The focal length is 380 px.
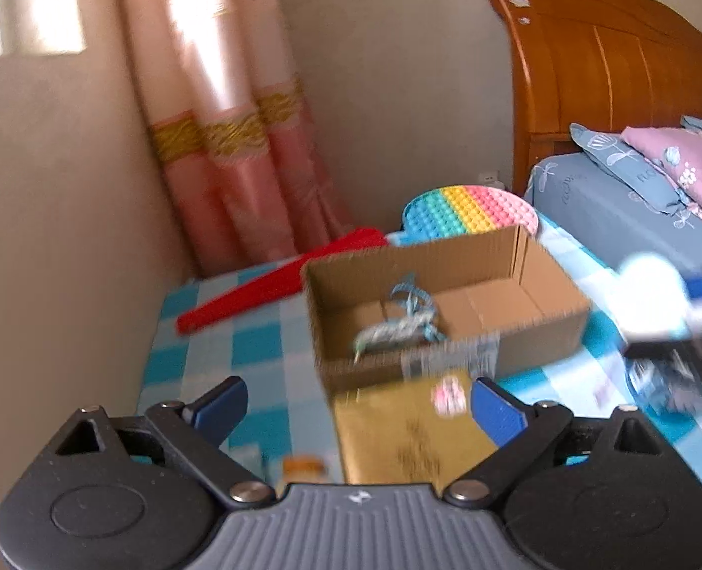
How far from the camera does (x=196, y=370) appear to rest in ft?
1.194

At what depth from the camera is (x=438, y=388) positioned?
0.760ft

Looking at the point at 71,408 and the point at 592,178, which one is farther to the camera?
the point at 592,178

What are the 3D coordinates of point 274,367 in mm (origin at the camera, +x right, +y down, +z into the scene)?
(-75, 80, 353)

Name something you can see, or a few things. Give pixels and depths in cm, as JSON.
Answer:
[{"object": "open cardboard box", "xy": [539, 343], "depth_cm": 27.2}, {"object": "gold packet", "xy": [404, 433], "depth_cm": 20.8}]

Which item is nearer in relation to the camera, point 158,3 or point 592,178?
point 158,3

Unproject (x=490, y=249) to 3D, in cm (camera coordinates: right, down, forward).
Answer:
(14.6, -3.7, 37.3)

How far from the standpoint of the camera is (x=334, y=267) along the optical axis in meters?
0.361

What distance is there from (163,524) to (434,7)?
1.254 meters

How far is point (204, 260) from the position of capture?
63.3cm

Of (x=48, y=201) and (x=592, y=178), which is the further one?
(x=592, y=178)

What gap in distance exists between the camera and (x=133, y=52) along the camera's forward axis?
41.6 centimetres

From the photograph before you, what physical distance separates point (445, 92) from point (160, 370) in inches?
43.82

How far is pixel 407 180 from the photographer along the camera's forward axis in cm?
120.8

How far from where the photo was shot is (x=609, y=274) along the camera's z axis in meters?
0.378

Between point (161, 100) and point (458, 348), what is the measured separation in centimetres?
53.5

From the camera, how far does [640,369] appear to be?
0.772 feet

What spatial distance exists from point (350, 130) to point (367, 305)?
33.48 inches
